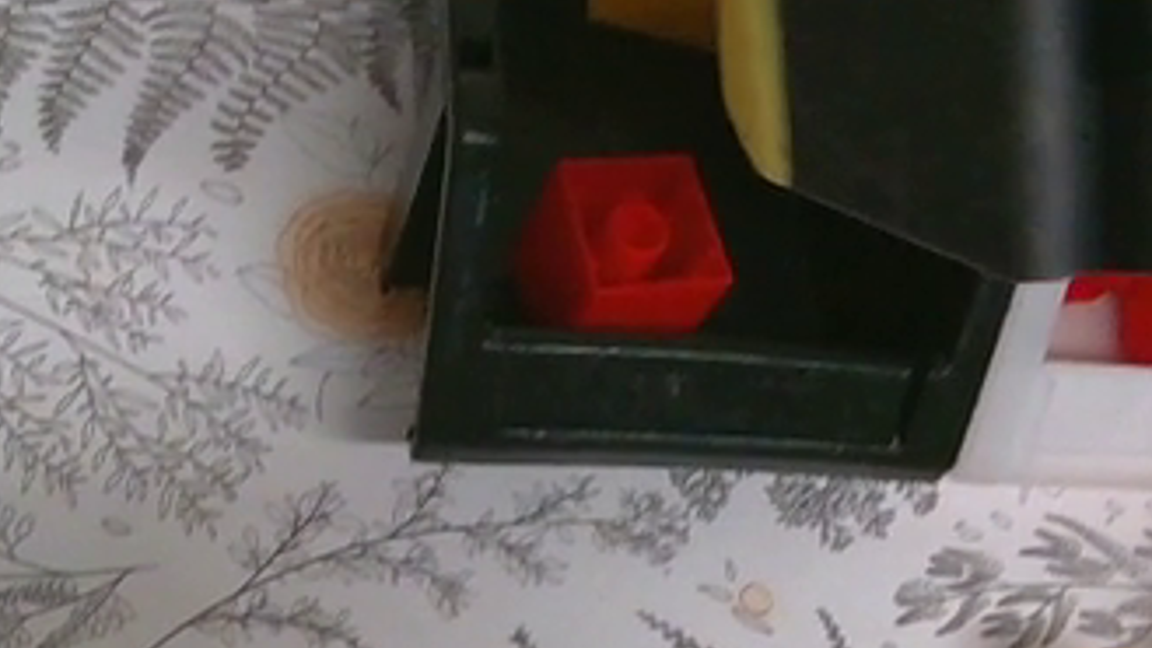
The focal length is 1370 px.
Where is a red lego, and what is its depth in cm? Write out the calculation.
Position in the image: (621, 250)
Edge pixels: (519, 243), (719, 243)
Span in the image = 719 - 519 = 200 px
True span: about 4.3 cm
Depth = focal length * true span / span in the image = 1370 * 4.3 / 200 = 29.5 cm
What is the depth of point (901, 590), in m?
0.318
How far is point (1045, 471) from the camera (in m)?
0.303
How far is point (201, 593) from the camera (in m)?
0.273
